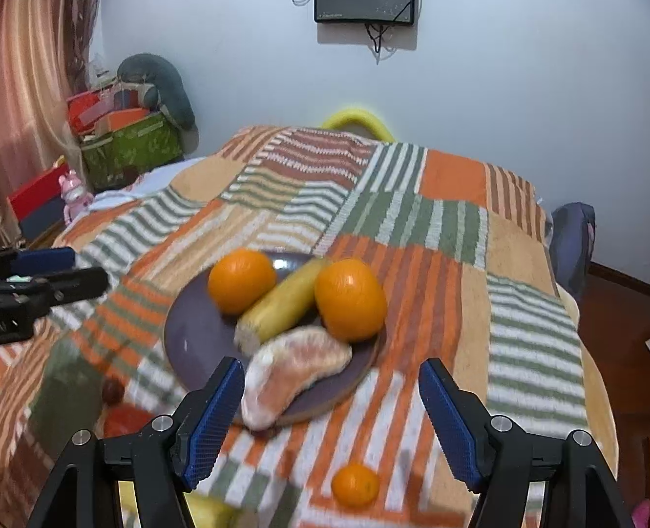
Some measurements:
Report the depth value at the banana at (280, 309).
24.2 cm
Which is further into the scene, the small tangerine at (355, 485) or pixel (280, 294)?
pixel (280, 294)
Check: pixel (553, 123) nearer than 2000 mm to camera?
yep
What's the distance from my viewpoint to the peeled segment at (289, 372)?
21.1 cm
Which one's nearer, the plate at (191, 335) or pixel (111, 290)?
the plate at (191, 335)
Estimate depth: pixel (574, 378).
21.2 cm
